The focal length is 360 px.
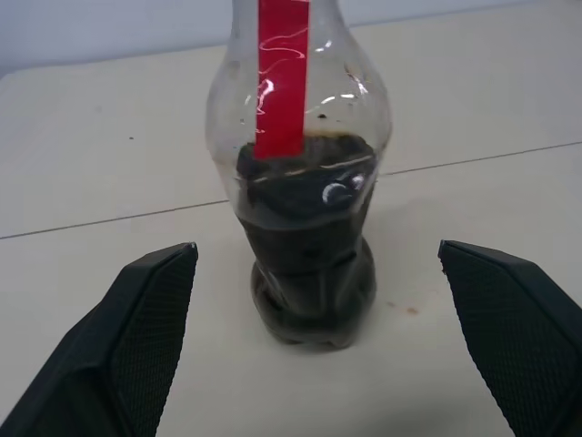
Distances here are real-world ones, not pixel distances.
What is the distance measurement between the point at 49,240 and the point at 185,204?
93mm

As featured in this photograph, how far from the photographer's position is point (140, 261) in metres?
0.081

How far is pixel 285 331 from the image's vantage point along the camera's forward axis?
15.8cm

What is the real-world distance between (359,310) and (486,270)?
0.268 feet

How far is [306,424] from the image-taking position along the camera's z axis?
139mm

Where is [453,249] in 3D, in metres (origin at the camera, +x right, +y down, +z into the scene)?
(0.044, 0.008, 0.096)

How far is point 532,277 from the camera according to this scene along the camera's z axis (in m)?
0.072

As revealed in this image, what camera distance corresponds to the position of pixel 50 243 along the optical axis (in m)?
0.240

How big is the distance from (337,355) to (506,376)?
96 mm

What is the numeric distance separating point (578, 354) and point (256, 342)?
131 mm

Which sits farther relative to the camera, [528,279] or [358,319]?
[358,319]

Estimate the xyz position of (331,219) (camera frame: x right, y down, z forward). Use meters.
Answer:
(0.012, 0.000, 0.110)

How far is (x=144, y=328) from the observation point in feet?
0.220

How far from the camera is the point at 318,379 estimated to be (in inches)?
6.08

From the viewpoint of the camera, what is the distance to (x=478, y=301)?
0.084 meters

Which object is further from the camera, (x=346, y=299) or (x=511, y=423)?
(x=346, y=299)

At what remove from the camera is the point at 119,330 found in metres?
0.061

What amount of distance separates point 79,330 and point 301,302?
91 millimetres

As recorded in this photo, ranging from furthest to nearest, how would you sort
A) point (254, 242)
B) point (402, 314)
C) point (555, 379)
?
point (402, 314) > point (254, 242) > point (555, 379)

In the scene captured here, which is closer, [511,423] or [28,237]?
[511,423]

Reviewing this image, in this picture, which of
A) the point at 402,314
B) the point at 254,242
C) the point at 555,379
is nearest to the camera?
the point at 555,379

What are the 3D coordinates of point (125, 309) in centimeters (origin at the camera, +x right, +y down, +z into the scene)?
(-3.0, 1.6, 6.5)

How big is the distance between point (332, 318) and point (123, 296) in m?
0.100
